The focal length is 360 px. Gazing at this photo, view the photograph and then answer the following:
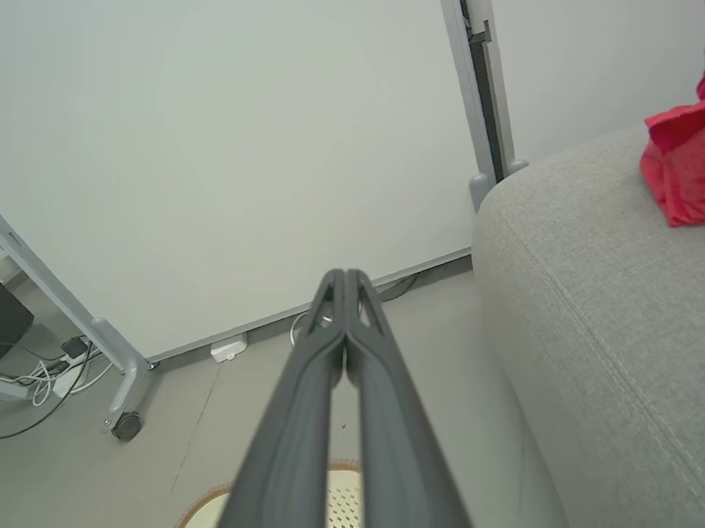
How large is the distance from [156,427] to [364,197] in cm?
72.8

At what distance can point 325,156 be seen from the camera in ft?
2.27

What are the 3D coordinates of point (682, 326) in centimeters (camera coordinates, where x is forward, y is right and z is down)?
(20.8, 19.7, 3.8)

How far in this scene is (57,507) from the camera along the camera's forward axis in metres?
0.75

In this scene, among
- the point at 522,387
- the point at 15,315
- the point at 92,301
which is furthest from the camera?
the point at 15,315

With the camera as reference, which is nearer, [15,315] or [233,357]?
[233,357]

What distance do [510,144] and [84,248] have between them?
0.93 m

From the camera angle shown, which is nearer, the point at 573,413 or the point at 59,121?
the point at 573,413

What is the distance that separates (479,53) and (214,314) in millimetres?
796

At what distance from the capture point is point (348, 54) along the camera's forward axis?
602 mm

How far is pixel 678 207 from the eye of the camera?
0.26 metres

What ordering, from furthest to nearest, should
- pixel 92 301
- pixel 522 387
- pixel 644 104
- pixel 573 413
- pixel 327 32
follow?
pixel 92 301 → pixel 644 104 → pixel 327 32 → pixel 522 387 → pixel 573 413

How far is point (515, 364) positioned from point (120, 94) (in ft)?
2.46

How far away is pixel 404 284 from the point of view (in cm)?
91.7

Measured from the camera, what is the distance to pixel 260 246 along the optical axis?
0.79 m

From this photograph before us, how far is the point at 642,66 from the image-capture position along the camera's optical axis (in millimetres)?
625

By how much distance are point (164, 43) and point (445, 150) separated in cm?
52.9

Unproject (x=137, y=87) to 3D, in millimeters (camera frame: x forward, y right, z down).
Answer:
(611, -377, -310)

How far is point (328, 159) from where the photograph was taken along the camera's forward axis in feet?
2.28

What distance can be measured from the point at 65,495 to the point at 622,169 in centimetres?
117.6

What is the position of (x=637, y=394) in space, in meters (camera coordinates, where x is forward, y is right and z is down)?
(0.206, 0.167, 0.077)

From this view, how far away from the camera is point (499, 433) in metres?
0.55

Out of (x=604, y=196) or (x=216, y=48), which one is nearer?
(x=604, y=196)
